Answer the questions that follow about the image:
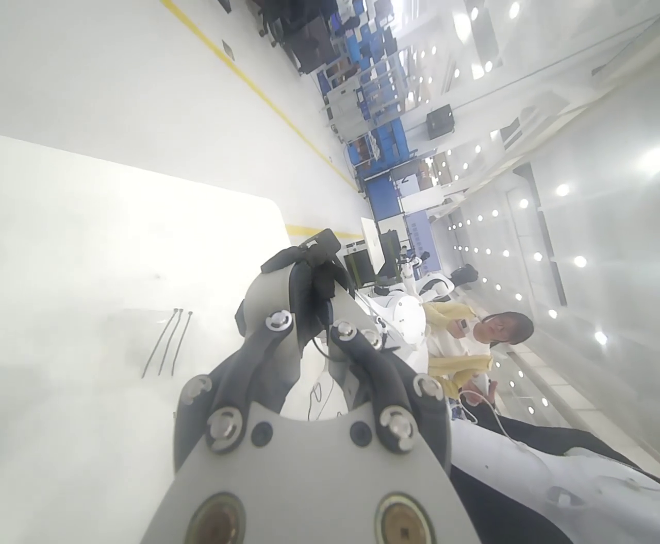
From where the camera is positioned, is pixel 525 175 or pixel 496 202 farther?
pixel 496 202

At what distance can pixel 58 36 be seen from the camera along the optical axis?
3.037 feet

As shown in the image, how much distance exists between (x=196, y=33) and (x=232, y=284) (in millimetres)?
2280

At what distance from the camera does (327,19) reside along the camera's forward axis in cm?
323.0

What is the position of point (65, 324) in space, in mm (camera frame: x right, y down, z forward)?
(-287, 62, 261)

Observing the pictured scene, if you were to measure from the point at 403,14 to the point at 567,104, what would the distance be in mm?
3924

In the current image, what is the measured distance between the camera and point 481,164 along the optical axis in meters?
6.278

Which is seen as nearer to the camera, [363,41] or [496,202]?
[363,41]

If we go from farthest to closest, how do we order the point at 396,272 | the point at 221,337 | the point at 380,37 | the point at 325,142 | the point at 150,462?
the point at 380,37
the point at 325,142
the point at 396,272
the point at 221,337
the point at 150,462

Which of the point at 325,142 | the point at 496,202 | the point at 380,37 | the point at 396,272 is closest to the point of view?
the point at 396,272

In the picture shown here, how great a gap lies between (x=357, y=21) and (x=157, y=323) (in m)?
5.665

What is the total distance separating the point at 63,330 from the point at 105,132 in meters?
1.195

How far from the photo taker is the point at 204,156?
1498mm

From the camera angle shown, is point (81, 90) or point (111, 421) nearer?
point (111, 421)

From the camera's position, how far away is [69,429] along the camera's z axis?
24.3cm

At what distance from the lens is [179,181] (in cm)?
45.1

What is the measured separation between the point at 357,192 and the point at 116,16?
5140mm

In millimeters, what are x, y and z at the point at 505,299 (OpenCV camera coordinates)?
(5412, 839, 6611)

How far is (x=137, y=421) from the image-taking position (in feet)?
0.973

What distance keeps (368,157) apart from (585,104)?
393.3 centimetres

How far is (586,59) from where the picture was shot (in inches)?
161.16

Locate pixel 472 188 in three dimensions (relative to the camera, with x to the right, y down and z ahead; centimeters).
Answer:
(445.5, -236.0, 660.1)

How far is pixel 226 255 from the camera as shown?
51.4 cm
